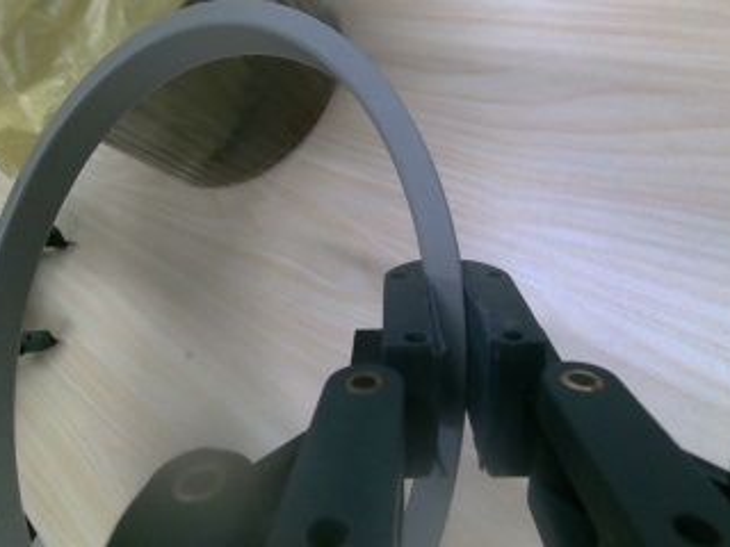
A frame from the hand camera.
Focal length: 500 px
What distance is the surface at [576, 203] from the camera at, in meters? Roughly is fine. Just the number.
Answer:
0.22
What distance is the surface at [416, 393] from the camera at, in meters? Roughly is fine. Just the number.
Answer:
0.08
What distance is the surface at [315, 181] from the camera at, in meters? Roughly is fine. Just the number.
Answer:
0.31
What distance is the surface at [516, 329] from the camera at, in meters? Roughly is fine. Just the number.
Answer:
0.08
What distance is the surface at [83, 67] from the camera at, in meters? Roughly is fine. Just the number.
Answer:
0.20
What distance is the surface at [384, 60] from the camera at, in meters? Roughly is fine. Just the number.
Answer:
0.31
